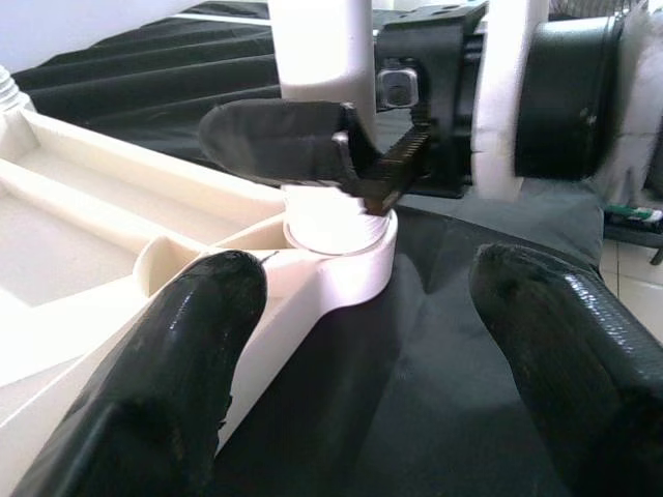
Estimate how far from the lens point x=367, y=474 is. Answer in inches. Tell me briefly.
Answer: About 6.1 in from the camera.
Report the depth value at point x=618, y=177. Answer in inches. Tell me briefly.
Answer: Approximately 4.3 in.
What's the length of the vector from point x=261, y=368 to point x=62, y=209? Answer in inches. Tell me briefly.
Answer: The distance is about 6.9 in.
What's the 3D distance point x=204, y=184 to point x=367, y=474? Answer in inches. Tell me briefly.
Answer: Somewhere around 6.6 in.
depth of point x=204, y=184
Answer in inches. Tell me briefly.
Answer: Depth: 9.3 in.
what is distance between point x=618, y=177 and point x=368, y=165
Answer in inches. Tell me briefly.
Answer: I'd say 2.7 in.
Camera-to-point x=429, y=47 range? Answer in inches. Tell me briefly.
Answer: That's 4.6 in.
